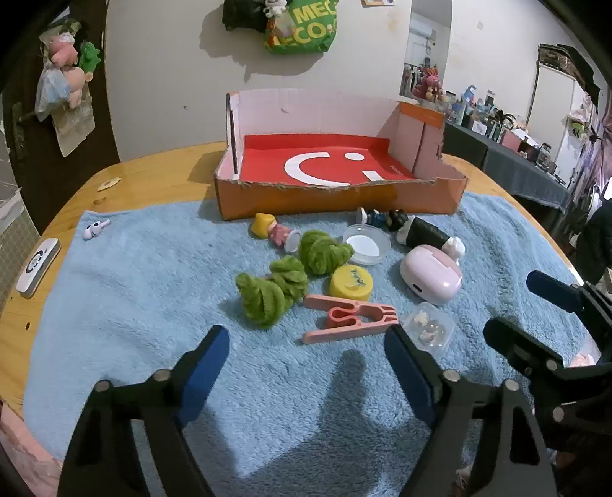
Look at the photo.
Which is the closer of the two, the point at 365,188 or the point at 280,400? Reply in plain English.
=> The point at 280,400, it seems.
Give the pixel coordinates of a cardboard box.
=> 336,199
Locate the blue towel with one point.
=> 134,325
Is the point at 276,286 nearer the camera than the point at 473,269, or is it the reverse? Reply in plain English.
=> The point at 276,286, by the look of it.
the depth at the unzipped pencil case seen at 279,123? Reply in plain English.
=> This photo doesn't show any unzipped pencil case.
